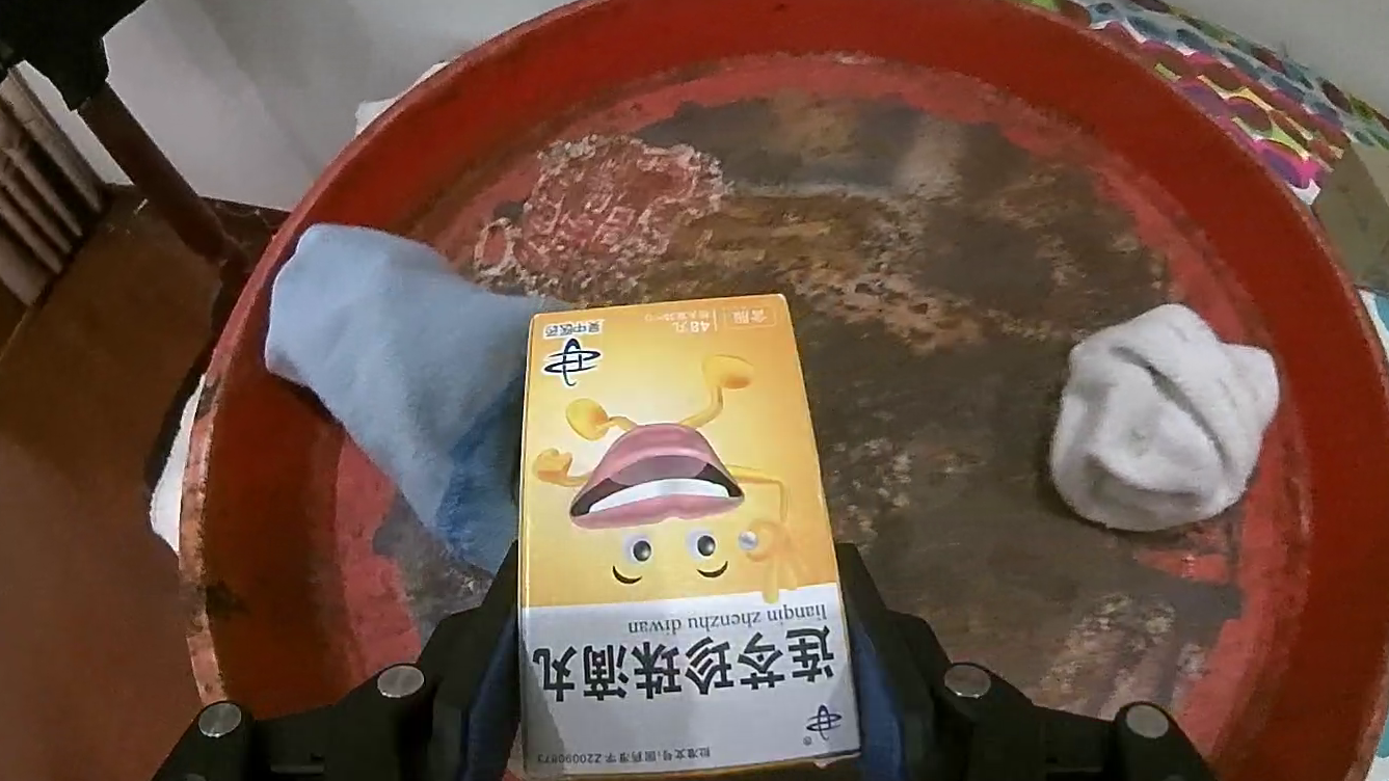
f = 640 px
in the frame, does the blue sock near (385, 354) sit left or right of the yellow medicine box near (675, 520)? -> left
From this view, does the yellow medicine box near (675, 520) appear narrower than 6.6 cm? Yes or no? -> Yes.
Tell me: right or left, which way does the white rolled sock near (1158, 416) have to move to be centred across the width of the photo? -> left
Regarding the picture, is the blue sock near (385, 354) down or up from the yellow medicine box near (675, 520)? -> up
